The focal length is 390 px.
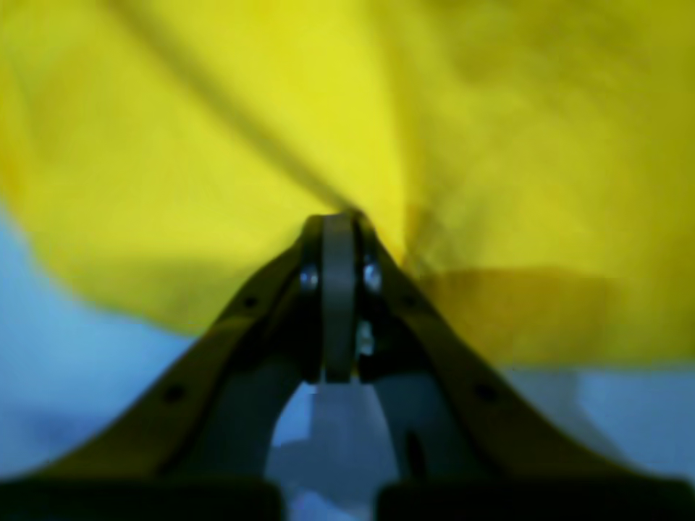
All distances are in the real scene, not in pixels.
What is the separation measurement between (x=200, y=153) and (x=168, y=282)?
0.050m

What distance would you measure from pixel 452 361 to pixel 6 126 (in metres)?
0.180

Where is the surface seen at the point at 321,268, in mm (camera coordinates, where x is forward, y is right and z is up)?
(96, -6, -2)

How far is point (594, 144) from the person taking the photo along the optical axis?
0.126 m

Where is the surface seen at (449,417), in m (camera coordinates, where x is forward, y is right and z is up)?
(0.061, 0.016, -0.024)

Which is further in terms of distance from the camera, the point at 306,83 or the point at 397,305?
the point at 306,83

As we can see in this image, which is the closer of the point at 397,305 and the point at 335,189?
the point at 397,305

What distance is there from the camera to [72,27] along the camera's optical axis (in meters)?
0.134

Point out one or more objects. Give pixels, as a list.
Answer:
- t-shirt (270, 130)

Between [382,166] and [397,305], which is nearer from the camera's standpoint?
[397,305]

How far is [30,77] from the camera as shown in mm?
140

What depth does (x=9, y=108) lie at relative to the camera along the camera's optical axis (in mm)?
143

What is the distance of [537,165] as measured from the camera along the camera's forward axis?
129 millimetres

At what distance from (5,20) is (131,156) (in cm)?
6.5

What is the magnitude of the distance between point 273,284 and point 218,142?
72 mm

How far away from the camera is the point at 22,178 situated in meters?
0.148

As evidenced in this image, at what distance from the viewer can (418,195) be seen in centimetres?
13.4

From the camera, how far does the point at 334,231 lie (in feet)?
0.339
